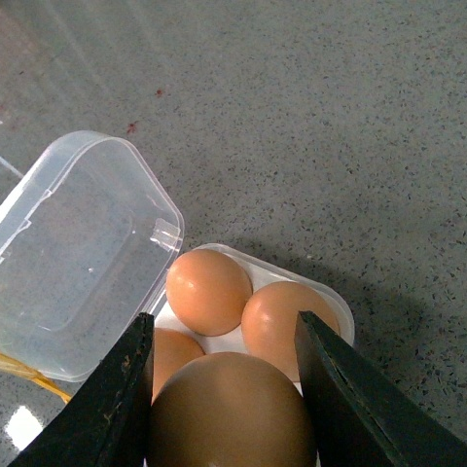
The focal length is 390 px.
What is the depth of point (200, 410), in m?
0.078
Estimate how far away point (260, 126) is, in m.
0.290
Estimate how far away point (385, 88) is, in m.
0.261
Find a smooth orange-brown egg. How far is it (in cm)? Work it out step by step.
Pixel: (227, 411)
Opposite edges: (152, 409), (305, 409)
Apparent size = 305 - 152 = 153 px
Actual size: about 3.3 cm
Distance from the camera = focal length * actual size / apparent size = 390 * 3.3 / 153 = 8.4 cm
